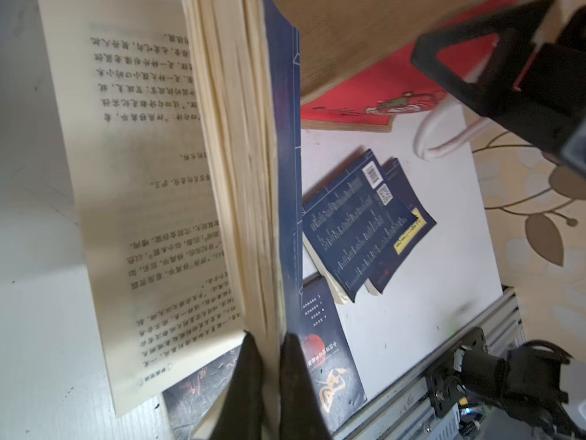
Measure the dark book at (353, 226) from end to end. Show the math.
Real size ≈ 16.0 cm
Opposite edges: (326, 185), (387, 276)
Size in the image = √((387 - 326)² + (276 - 185)²) = 110 px
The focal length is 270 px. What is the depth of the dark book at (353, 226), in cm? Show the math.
Distance from the camera = focal length × real size / size in the image = 270 × 16.0 / 110 = 39.3 cm
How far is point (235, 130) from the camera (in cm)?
7.4
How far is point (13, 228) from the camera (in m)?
0.212
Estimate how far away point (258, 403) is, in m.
0.068
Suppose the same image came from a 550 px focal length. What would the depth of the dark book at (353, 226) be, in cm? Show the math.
Distance from the camera = focal length × real size / size in the image = 550 × 16.0 / 110 = 80.0 cm
